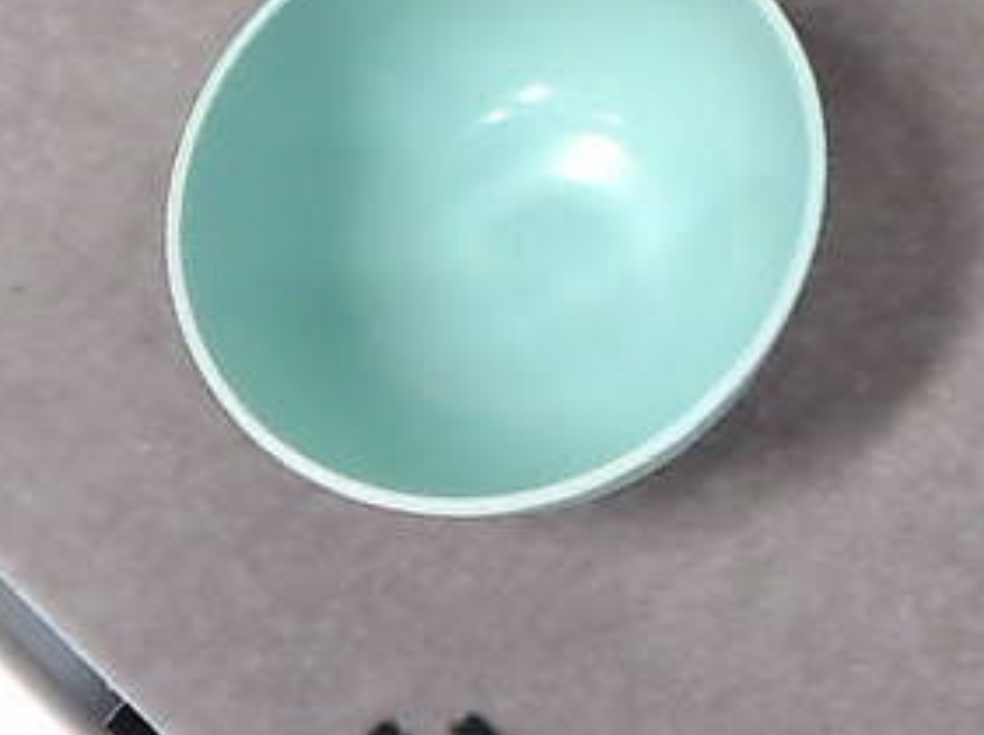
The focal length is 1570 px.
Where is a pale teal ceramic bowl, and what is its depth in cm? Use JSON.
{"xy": [502, 180], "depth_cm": 33.6}
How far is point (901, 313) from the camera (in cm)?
30.8
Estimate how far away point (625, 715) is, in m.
0.30
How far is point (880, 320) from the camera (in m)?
0.31
